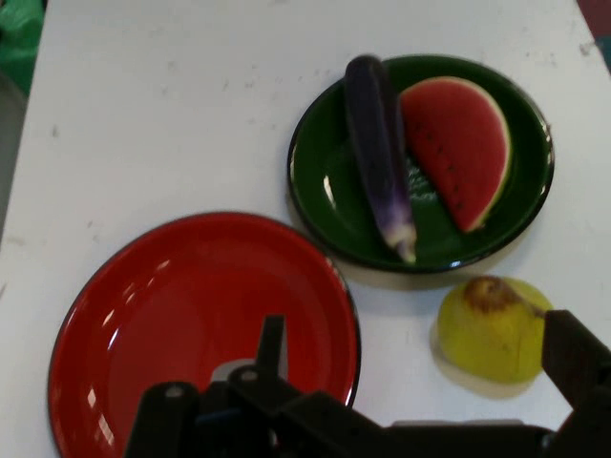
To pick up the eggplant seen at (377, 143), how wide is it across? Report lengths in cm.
4.2 cm
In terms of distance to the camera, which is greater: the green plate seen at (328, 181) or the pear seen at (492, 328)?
the green plate
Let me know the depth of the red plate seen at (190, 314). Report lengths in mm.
491 mm
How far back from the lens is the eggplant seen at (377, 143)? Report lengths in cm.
49.3 cm
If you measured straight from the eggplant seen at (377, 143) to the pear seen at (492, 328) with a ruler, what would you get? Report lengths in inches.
7.6 in
